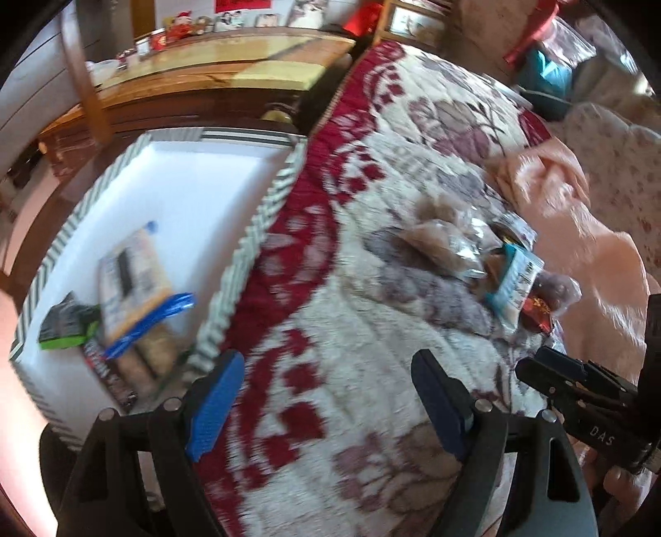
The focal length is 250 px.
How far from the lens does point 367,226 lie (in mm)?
240

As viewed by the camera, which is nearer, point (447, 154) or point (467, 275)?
point (467, 275)

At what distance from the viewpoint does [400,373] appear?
0.180 m

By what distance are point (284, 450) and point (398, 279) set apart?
157mm

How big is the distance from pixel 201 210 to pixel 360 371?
19.9cm

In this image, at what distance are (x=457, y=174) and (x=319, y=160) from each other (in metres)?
0.205

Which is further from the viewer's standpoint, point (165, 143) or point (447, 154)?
point (447, 154)

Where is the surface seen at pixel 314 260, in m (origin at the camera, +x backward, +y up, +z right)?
(-0.207, 0.020, -0.010)

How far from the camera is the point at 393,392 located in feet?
0.568

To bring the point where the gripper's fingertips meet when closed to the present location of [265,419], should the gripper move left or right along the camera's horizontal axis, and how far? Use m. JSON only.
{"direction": "left", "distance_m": 0.043}

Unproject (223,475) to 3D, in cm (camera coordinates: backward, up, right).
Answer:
(-13.0, -13.4, -7.3)

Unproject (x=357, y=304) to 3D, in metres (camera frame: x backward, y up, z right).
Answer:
(-0.200, -0.016, 0.024)

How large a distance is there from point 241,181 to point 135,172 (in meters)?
0.157

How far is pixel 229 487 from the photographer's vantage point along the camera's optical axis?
0.126 metres

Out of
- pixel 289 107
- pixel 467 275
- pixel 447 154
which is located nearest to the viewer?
pixel 467 275

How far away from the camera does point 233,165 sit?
242mm

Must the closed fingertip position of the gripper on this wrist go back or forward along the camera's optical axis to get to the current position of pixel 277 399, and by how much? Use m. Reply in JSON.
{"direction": "forward", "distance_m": 0.036}

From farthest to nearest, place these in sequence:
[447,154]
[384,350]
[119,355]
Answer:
[447,154] > [384,350] > [119,355]

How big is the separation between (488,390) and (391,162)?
28.2 cm

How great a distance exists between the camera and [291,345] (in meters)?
0.184

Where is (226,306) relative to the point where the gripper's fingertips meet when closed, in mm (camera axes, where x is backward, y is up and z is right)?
(-23, 21, -64)

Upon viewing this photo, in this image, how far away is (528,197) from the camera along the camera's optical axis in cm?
29.7

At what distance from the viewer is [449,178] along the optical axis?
1.000ft

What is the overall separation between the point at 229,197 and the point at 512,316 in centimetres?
29.0

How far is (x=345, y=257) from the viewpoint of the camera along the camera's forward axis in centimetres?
20.9

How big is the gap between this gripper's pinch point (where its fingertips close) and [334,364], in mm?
54

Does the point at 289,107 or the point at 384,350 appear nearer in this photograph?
the point at 384,350
